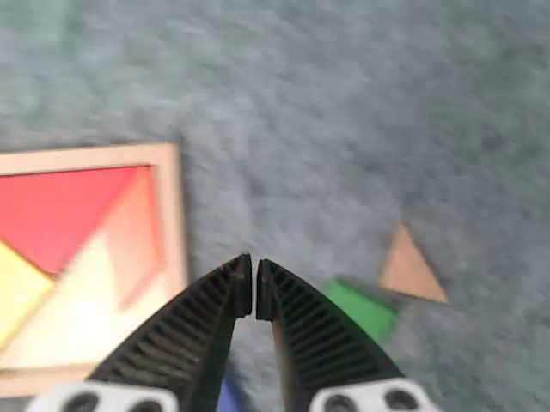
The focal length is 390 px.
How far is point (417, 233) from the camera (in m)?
0.201
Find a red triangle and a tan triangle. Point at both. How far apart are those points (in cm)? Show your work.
Red triangle: at (50, 210), depth ≈ 18.4 cm
Tan triangle: at (407, 275), depth ≈ 19.9 cm
Offset in the image plane ≈ 17.6 cm
Depth offset = 19.9 - 18.4 = 1.5 cm
Distance = sqrt(offset in the image plane^2 + depth offset^2) = sqrt(17.6^2 + 1.5^2) = 17.7 cm
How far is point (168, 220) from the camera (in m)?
0.187
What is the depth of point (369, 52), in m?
0.191
